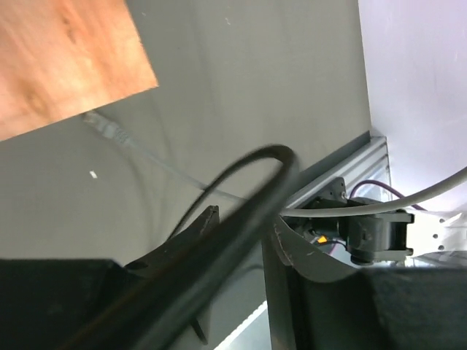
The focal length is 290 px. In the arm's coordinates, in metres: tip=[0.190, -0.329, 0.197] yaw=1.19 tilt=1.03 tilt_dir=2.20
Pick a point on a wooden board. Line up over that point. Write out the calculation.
Wooden board: at (74, 57)
Spot straight below the gripper: (119, 187)
Gap right in the image ≈ -0.041 m
Gap up in the image ≈ 0.115 m
Image right, in the arm's axes = (cos(yaw), sin(yaw)) = (cos(1.19), sin(1.19)) = (0.372, 0.928)
Image up, in the arm's axes = (-sin(yaw), cos(yaw)) = (-0.928, 0.372)
Move = gap right · image right + gap up · image up = -0.041 · (0.372, 0.928) + 0.115 · (-0.928, 0.372) = (-0.122, 0.005) m
Target = tip + move = (0.190, -0.329) + (-0.122, 0.005) = (0.068, -0.324) m
Length of the move = √((-0.122)² + 0.005²) = 0.122 m
Lined up before moving (within 0.02 m)? 0.122 ≥ 0.02, so no
